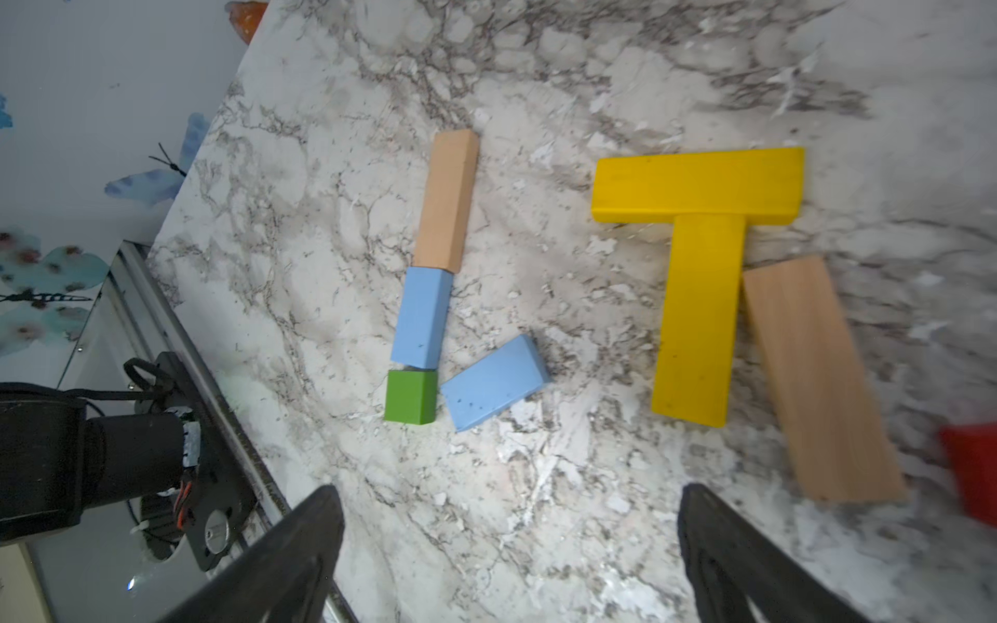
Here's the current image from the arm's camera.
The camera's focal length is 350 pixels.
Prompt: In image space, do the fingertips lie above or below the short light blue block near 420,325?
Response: Below.

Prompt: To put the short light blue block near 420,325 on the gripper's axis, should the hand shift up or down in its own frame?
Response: Down.

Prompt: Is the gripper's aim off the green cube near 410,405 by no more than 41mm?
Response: No.

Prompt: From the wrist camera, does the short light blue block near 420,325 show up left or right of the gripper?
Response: Left.

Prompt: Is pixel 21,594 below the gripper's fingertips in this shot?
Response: Yes.

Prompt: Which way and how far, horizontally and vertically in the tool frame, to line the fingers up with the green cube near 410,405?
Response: Left by 58mm, down by 60mm.

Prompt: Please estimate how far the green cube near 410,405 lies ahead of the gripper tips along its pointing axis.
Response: 108mm.

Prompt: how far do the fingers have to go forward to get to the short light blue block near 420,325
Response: 134mm.

